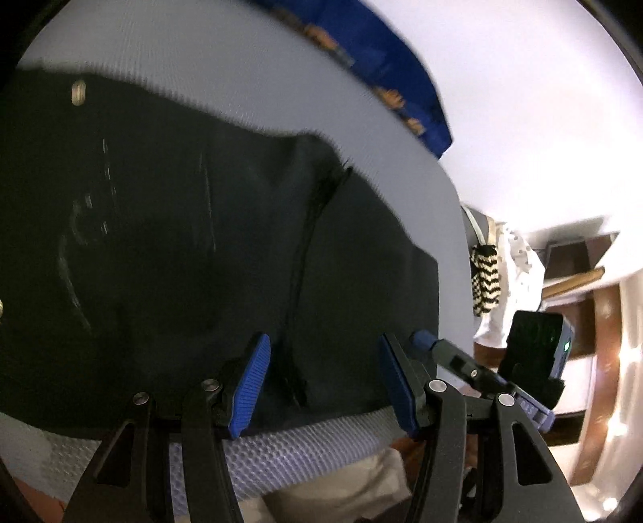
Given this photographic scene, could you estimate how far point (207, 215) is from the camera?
0.14 m

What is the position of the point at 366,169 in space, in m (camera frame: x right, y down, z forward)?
(0.056, -0.131, 0.293)

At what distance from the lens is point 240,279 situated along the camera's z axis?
14.8 cm

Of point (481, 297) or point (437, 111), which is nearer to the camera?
point (437, 111)

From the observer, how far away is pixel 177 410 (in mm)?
64

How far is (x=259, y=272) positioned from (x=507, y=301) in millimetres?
1231

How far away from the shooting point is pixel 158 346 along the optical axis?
0.10 meters

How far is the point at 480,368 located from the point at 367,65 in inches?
18.23

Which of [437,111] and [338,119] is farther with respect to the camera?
[437,111]

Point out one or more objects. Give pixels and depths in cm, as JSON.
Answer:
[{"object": "blue cloth", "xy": [386, 77], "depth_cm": 33.5}, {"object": "pants", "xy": [168, 250], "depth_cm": 11.7}]

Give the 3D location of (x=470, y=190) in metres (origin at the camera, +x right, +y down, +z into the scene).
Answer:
(0.574, -0.319, 0.797)

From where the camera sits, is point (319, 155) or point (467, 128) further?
point (467, 128)

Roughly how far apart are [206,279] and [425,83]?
521 millimetres

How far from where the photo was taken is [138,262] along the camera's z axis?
10.4 cm

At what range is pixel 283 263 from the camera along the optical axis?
0.569ft

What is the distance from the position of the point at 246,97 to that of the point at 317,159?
9.0 cm

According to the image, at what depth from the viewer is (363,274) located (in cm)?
23.4

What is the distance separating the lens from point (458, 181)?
76.3 cm
